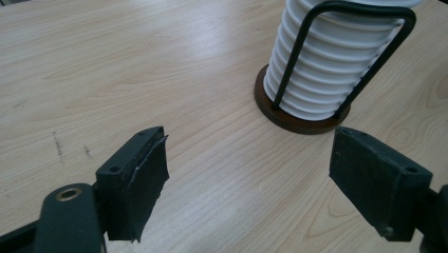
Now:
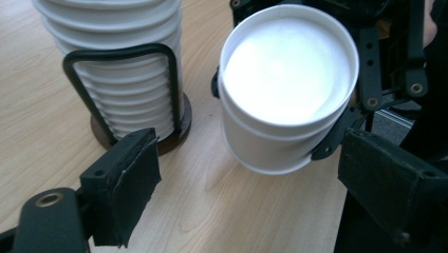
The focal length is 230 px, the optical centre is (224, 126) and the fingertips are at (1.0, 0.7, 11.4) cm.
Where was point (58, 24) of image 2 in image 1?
out of view
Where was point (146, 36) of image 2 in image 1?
out of view
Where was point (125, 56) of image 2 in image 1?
[372, 14]
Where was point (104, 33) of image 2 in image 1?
out of view
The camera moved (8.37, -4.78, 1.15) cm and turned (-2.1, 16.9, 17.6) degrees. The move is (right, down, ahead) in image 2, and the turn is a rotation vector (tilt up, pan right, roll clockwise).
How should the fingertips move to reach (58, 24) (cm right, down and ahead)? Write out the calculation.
In image 1: out of view, so can't triangulate
Estimated depth ≈ 13.1 cm
Right of the camera = (x - centre x) × depth / focal length = (58 - 224) × 13.1 / 230 = -9.5 cm
Down from the camera = (y - centre y) × depth / focal length = (24 - 126) × 13.1 / 230 = -5.8 cm
Offset = (right, down, depth) - fingertips = (-9.5, -5.8, 13.1) - (1.0, 0.7, 11.4) = (-10.5, -6.5, 1.7) cm
Between the fingers? no
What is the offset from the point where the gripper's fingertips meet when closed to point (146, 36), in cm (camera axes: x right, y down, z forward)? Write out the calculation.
In image 1: out of view, so can't triangulate
Estimated depth ≈ 14.2 cm
Right of the camera = (x - centre x) × depth / focal length = (146 - 224) × 14.2 / 230 = -4.8 cm
Down from the camera = (y - centre y) × depth / focal length = (36 - 126) × 14.2 / 230 = -5.6 cm
Offset = (right, down, depth) - fingertips = (-4.8, -5.6, 14.2) - (1.0, 0.7, 11.4) = (-5.8, -6.3, 2.8) cm
Between the fingers? no
